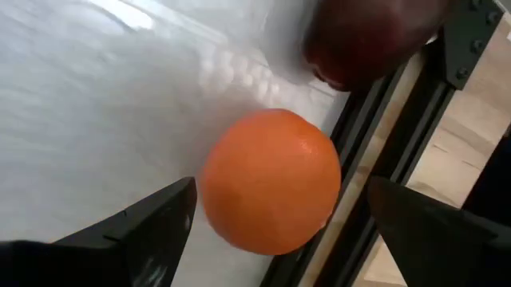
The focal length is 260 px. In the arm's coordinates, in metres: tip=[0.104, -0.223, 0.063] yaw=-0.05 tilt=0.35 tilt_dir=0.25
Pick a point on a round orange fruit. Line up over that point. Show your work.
Round orange fruit: at (271, 181)
Spot straight below the gripper: (262, 172)
Error right in the picture ≈ 0.005 m
Error up in the picture ≈ -0.005 m
Picture right, in the arm's axes = (cos(yaw), sin(yaw)) = (cos(-0.05), sin(-0.05)) = (0.999, -0.050)
Picture up, in the arm's axes = (-sin(yaw), cos(yaw)) = (0.050, 0.999)
Move = error right * picture right + error up * picture up = 0.005 * (0.999, -0.050) + (-0.005) * (0.050, 0.999) = (0.005, -0.005) m
Target = tip + move = (0.104, -0.223) + (0.005, -0.005) = (0.109, -0.228) m
Distance to move = sqrt(0.005^2 + (-0.005)^2) = 0.007 m
Lined up before moving (within 0.02 m)? 0.007 < 0.02, so yes
